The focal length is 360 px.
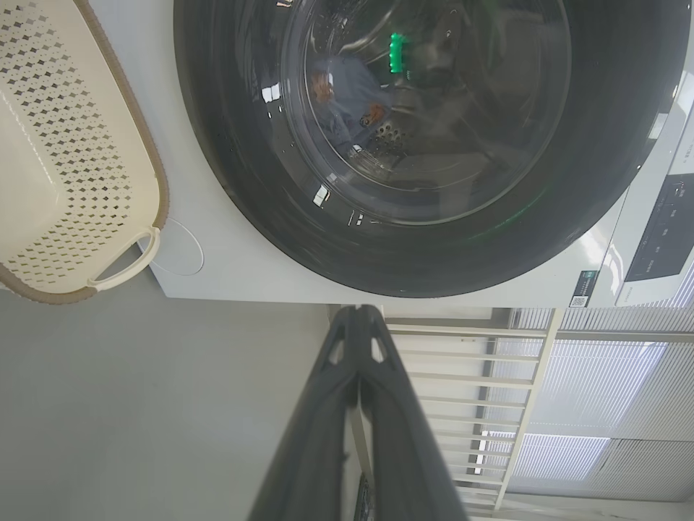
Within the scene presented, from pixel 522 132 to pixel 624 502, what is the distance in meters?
2.64

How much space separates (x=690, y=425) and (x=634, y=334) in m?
0.69

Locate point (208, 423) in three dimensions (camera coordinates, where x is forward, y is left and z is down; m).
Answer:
(0.751, 0.283, 0.337)

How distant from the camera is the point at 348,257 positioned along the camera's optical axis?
43.7 centimetres

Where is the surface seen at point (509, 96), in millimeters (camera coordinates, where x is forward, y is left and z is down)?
(352, -168, -170)

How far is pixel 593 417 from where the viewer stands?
1624 millimetres

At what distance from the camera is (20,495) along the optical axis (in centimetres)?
39.2

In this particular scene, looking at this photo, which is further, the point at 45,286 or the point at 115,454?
the point at 115,454

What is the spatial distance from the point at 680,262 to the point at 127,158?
0.70 meters

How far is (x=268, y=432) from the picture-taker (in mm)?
1037

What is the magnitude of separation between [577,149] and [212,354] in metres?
0.74

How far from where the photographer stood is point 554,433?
174.3cm

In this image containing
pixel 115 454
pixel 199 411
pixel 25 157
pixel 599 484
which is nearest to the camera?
pixel 25 157

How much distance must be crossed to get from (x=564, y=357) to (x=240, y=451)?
132.6 cm

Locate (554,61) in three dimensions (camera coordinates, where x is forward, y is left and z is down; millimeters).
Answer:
(314, -196, -188)

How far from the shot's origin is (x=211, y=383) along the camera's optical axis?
0.77 metres

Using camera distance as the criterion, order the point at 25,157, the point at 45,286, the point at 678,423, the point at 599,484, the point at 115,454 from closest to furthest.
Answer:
the point at 45,286, the point at 25,157, the point at 115,454, the point at 678,423, the point at 599,484

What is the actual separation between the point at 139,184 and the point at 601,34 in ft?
1.68

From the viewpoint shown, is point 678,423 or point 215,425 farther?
point 678,423

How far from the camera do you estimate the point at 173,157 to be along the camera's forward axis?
445 millimetres

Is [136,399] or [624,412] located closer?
[136,399]

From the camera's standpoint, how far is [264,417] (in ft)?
3.31

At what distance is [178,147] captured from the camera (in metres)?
0.44
